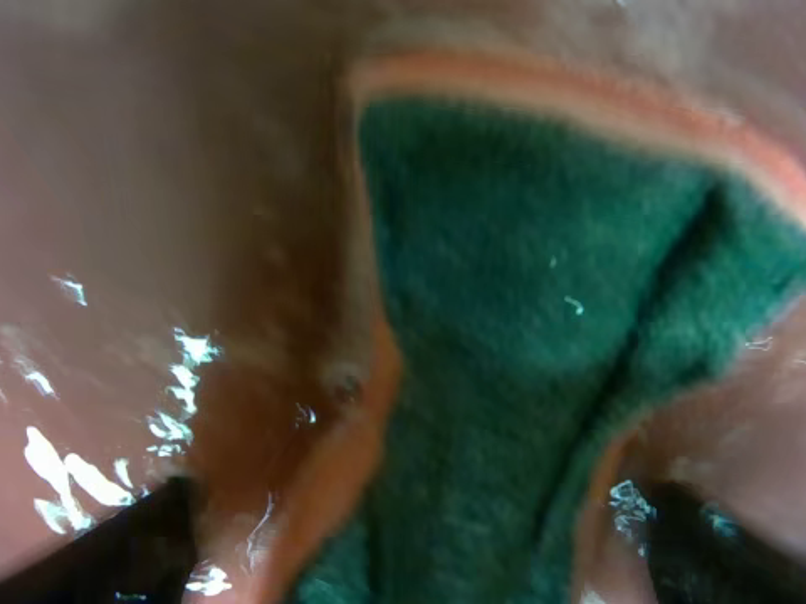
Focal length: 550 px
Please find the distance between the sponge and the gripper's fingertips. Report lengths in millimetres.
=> 57
